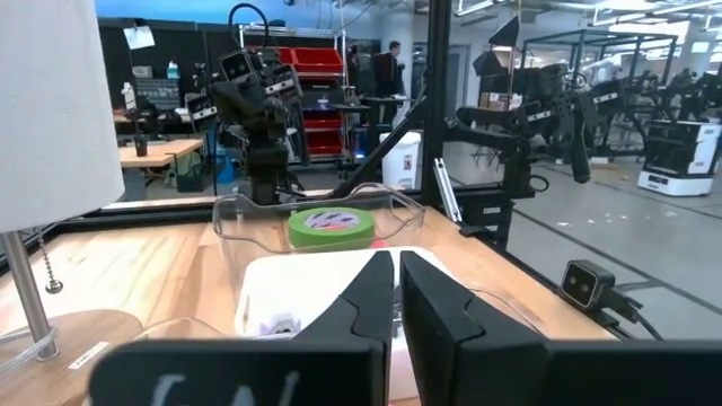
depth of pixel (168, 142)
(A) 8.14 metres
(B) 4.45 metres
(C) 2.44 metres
(C)

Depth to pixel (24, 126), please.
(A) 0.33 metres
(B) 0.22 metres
(B)

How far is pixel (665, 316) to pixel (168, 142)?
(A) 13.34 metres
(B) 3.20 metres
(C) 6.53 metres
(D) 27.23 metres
(B)

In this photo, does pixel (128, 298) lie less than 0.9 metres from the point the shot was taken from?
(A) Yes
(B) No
(A)

